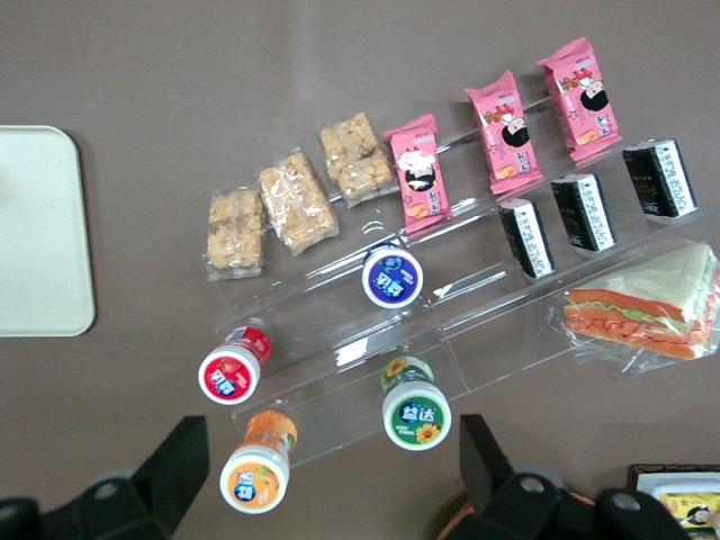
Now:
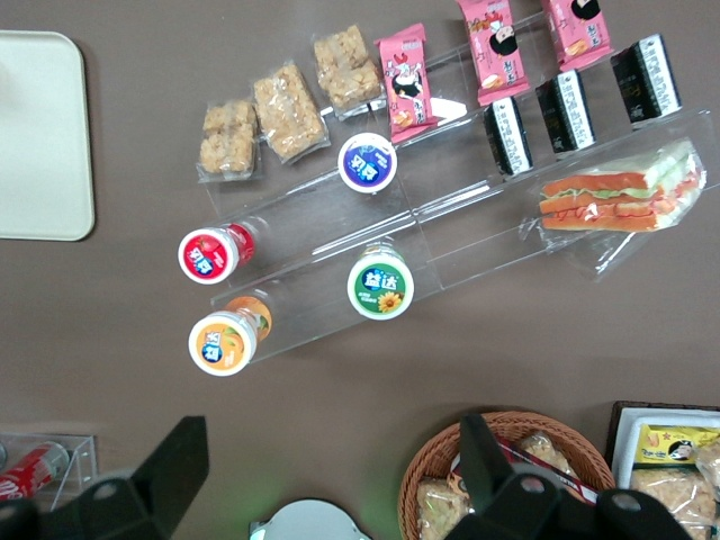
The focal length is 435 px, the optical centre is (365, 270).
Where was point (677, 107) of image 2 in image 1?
[693, 208]
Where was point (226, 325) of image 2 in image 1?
[259, 464]
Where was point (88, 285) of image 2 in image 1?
[90, 378]
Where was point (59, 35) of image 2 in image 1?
[50, 128]
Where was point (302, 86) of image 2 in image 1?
[310, 176]
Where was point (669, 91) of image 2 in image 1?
[685, 193]
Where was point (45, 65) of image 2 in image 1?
[37, 158]
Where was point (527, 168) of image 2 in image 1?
[549, 271]
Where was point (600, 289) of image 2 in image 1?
[612, 359]
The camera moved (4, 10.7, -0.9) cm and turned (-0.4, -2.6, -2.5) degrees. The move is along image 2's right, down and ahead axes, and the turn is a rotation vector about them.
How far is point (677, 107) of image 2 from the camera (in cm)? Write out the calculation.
In image 1: (693, 208)
Lens distortion: small
With the camera's turn undone = (693, 208) rotated by (0.4, 2.6, 2.5) degrees = (728, 218)
Shift in y = 218 − 107 = 111 px
Pixels from centre = 218 − 270 = -52 px
Depth = (focal length × move down − pixels from centre × move ahead) / shift = (435 × 10.7 − (-52) × (-0.9)) / 111 = (4654.5 − 46.8) / 111 = 4607.7 / 111 = 41.5 cm
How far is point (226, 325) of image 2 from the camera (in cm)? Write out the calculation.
In image 1: (259, 464)
Lens distortion: small
With the camera's turn undone = (259, 464) rotated by (0.4, 2.6, 2.5) degrees = (272, 454)
Shift in y = 454 − 325 = 129 px
Pixels from centre = 454 − 270 = 184 px
Depth = (focal length × move down − pixels from centre × move ahead) / shift = (435 × 10.7 − 184 × (-0.9)) / 129 = (4654.5 − (-165.6)) / 129 = 4820.1 / 129 = 37.4 cm
